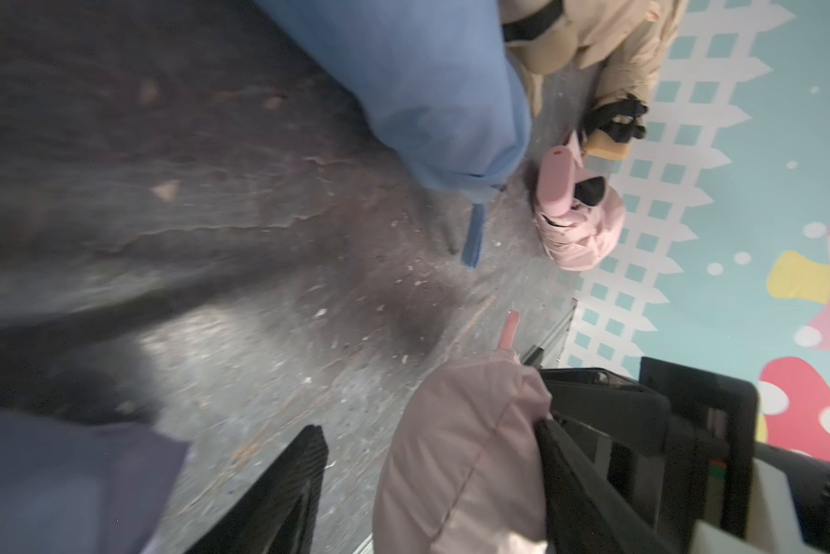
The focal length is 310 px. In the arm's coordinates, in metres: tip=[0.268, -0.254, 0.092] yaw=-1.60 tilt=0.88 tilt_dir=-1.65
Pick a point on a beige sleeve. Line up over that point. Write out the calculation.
Beige sleeve: pixel (630, 74)
Where the gripper would land: (424, 444)
Gap right in the image ≈ 0.386 m
Gap up in the image ≈ 0.100 m
Image right, in the arm's axes = (cos(yaw), sin(yaw)) = (cos(-1.60), sin(-1.60)) = (-0.029, -1.000)
Image up, in the arm's axes = (-sin(yaw), cos(yaw)) = (1.000, -0.029)
Move = gap right · image right + gap up · image up = 0.386 · (-0.029, -1.000) + 0.100 · (1.000, -0.029) = (0.089, -0.389) m
Goal = tip + move = (0.268, -0.254) + (0.089, -0.389) = (0.357, -0.643) m
Length of the move = √(0.089² + (-0.389)²) = 0.399 m
Lined up before the move (within 0.02 m)? 0.399 ≥ 0.02, so no
